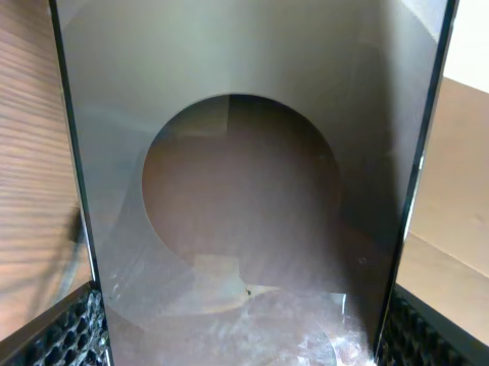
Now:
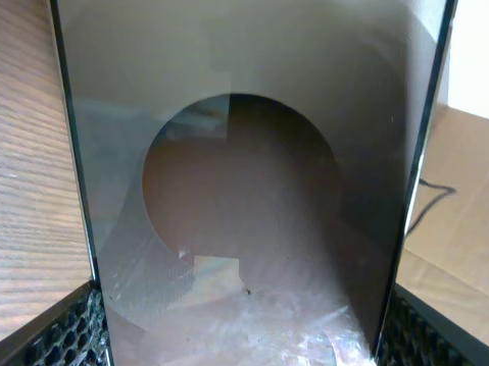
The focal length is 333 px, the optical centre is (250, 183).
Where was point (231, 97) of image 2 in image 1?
moved
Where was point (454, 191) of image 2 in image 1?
hidden
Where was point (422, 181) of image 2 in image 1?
hidden
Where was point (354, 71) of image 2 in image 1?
moved
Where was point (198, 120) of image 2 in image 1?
moved
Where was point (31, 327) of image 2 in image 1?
on the gripper
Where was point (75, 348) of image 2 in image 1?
on the gripper
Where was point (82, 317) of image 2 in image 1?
on the gripper
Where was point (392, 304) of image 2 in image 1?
on the gripper
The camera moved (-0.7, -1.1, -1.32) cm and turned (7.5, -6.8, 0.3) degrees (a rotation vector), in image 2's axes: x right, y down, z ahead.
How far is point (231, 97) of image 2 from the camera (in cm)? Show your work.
Match in image 1: it moved, so can't triangulate
Estimated depth ≈ 7.5 cm
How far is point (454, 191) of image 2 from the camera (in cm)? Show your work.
Match in image 1: hidden, so can't triangulate
Estimated depth ≈ 87.0 cm
